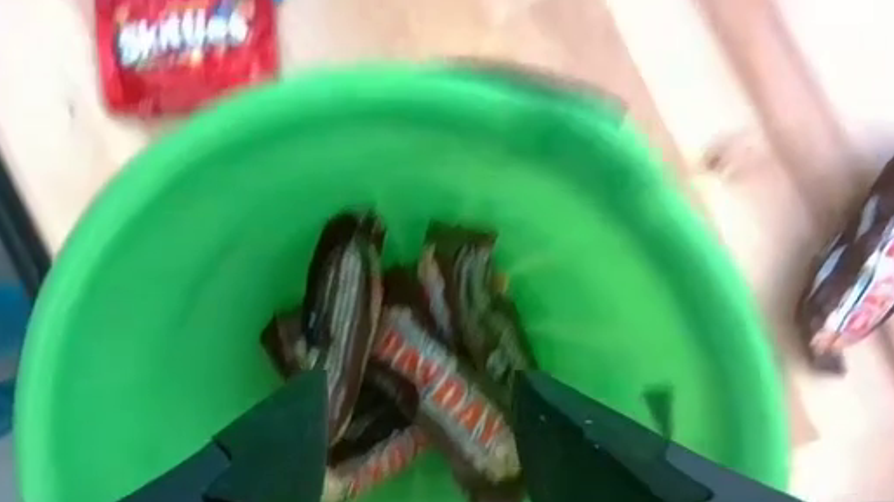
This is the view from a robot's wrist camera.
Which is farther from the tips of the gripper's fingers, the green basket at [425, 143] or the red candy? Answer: the red candy
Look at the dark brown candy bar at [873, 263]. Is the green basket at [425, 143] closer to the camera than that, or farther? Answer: closer
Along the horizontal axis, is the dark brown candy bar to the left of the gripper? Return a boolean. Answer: false
